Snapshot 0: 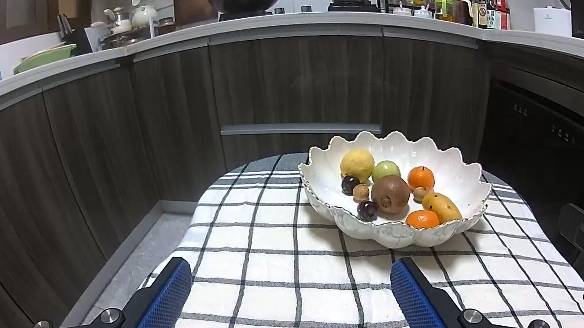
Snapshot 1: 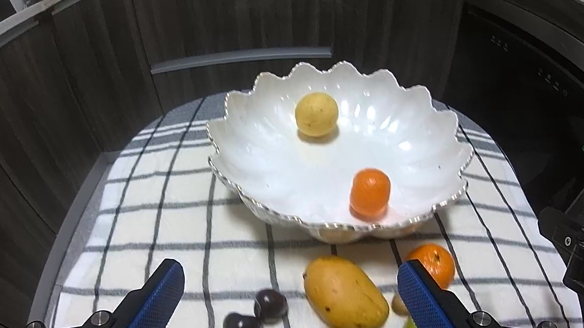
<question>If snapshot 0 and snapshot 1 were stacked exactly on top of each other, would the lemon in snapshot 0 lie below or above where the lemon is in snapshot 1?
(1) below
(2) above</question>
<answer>1</answer>
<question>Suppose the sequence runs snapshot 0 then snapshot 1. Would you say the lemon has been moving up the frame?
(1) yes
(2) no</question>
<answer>1</answer>
